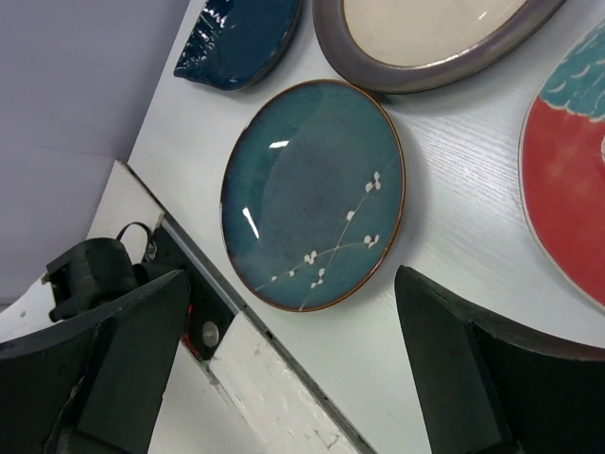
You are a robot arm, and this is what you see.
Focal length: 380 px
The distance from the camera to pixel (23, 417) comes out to 6.4 cm.
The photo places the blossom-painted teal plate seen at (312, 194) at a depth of 36.6 cm.
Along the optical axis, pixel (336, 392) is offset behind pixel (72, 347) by 25.9 cm.
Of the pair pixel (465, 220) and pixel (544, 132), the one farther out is pixel (465, 220).
